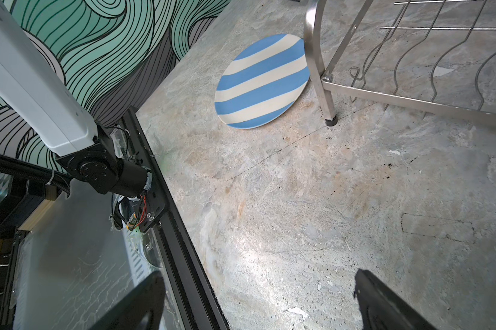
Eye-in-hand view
tcp to the blue-and-white striped plate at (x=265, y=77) along the approach axis, how far
Measure in inches. A rough figure will do. Answer: 14 inches from the fingertips.
For the next grasp on the rack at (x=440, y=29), shift left or shift right? Answer: Right, I think.
How far must the end effector move forward until its tips are level with the rack in inches? A rough figure will do. Answer: 10 inches or so.
In the tool frame, what's the up-or-down component of the offset to the rack from the tool axis in inches? A rough figure will do. Answer: Should be 5 inches up.
Looking down from my wrist, is the blue-and-white striped plate off to my left? Reply YES or NO. Answer: NO
